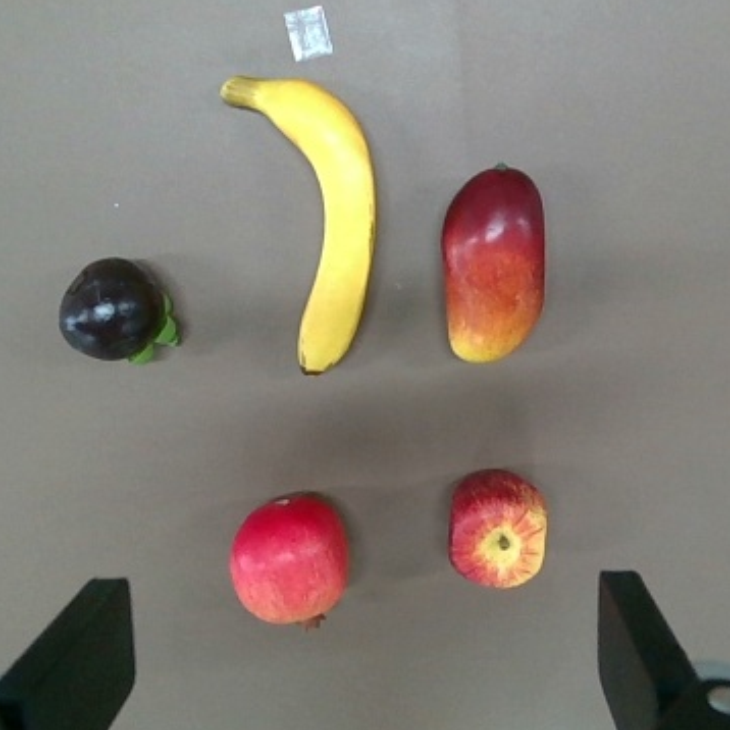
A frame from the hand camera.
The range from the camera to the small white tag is 19.2 inches.
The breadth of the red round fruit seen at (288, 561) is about 2.9 inches.
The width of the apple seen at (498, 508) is 2.3 inches.
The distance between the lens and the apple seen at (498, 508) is 19.4 inches.
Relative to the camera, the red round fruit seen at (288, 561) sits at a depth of 19.2 inches.
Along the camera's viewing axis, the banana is 18.5 inches out.
